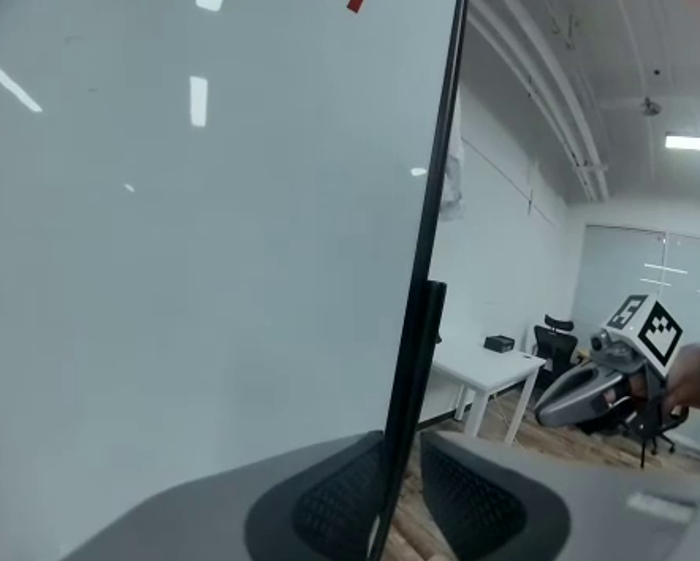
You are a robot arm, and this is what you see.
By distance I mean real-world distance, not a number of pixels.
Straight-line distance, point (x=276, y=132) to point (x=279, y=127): 0.004 meters.
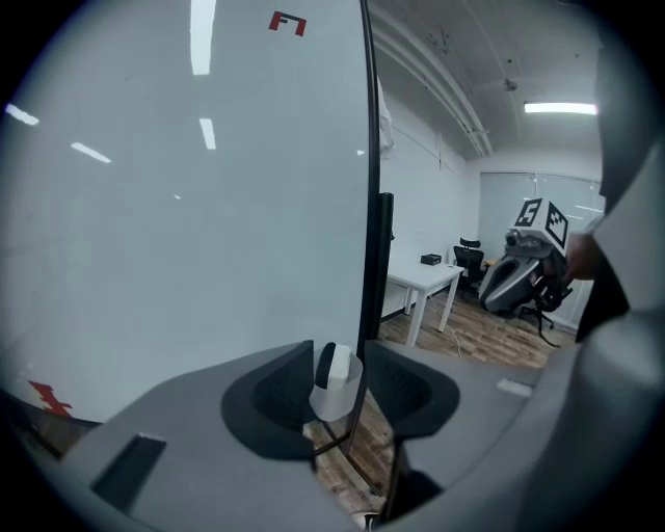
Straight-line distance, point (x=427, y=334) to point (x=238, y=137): 2.058 meters.
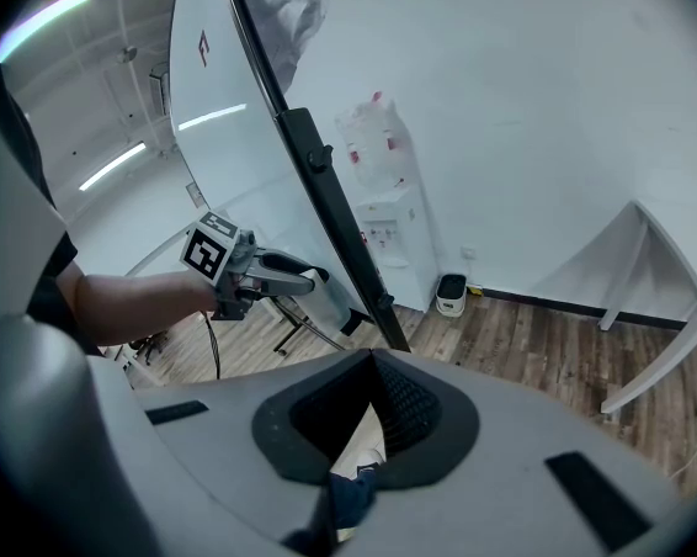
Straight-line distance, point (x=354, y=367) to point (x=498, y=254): 1.198 meters.
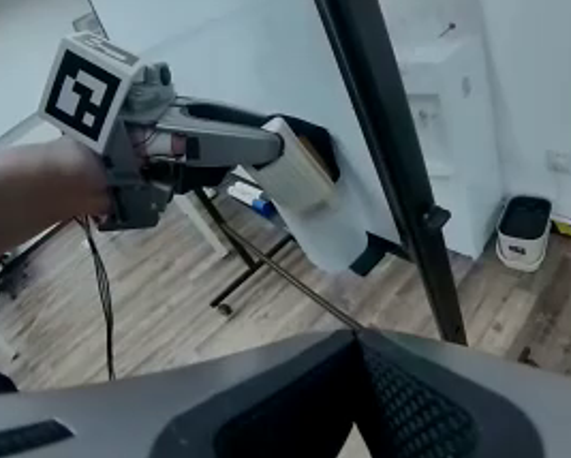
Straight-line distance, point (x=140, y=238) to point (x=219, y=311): 1.546 meters.
